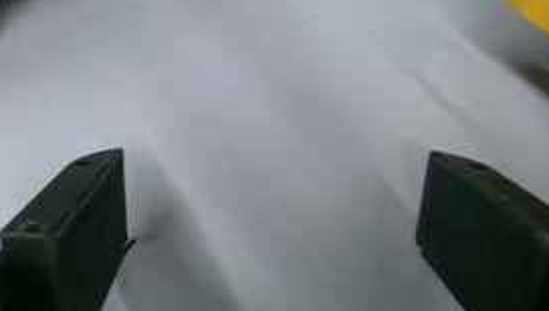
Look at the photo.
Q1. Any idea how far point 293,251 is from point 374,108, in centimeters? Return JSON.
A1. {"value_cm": 4.6}

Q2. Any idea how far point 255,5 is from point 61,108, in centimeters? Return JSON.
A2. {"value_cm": 6.7}

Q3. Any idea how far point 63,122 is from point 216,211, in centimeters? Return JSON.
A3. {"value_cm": 5.1}

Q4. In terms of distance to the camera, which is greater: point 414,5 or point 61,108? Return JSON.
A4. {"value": "point 414,5"}

